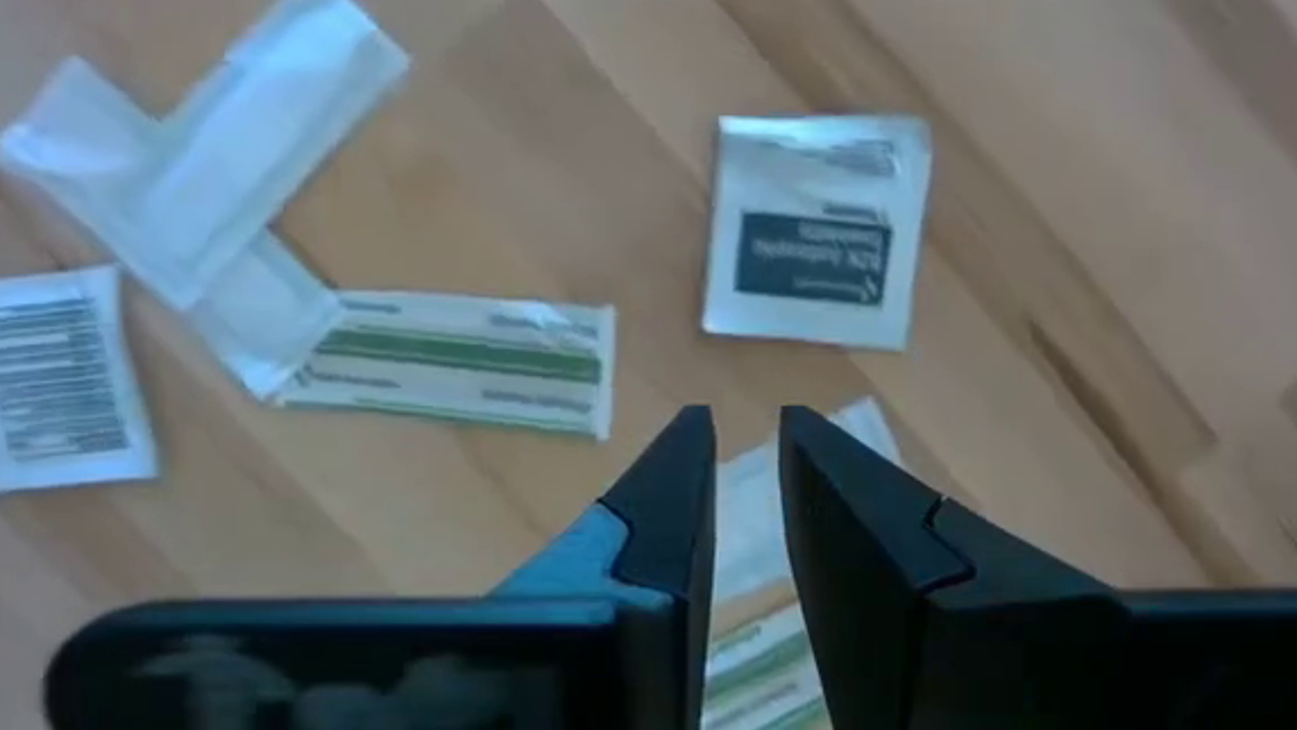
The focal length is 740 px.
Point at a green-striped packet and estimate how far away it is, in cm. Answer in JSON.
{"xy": [502, 361], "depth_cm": 19.1}
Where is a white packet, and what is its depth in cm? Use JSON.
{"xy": [819, 175], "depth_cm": 18.1}
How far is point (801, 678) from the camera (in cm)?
20.0
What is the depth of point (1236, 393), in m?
0.186
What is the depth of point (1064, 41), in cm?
17.6
